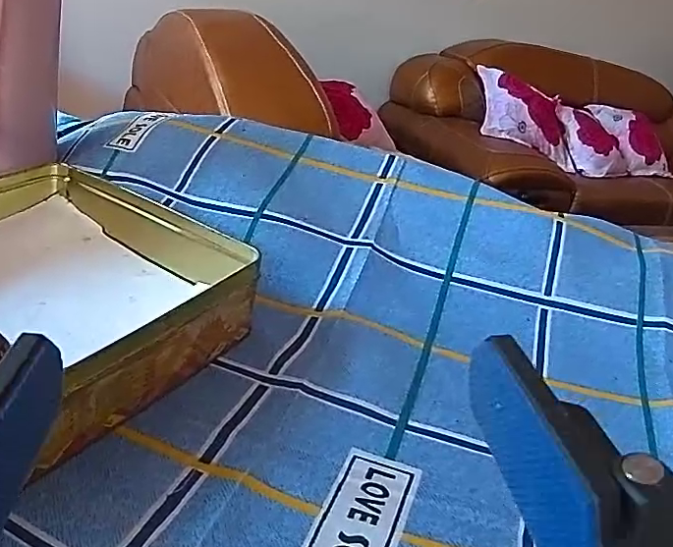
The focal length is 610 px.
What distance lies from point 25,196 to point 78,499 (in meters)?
0.26

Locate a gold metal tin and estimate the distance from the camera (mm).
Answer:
[157,242], 395 mm

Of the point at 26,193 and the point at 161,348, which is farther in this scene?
the point at 26,193

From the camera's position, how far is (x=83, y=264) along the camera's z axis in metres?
0.38

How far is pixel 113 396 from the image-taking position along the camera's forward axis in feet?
0.85

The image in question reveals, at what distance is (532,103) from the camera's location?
242.7 centimetres

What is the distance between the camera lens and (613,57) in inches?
125.83

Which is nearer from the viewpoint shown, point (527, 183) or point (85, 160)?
point (85, 160)

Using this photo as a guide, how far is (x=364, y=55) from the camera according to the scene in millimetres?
2691

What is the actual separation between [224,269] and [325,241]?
0.10 metres

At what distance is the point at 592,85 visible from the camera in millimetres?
2884

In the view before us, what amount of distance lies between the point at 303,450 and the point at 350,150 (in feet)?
1.02

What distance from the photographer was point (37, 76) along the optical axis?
0.46 meters

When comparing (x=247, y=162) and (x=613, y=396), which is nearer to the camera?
(x=613, y=396)

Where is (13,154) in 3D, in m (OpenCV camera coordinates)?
(-0.280, -0.097, 0.463)

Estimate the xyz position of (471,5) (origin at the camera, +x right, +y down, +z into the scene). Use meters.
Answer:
(0.704, -1.307, 2.752)

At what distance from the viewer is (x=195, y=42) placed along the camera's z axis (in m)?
1.41

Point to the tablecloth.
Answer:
[550, 387]

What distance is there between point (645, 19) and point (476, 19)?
4.331 ft
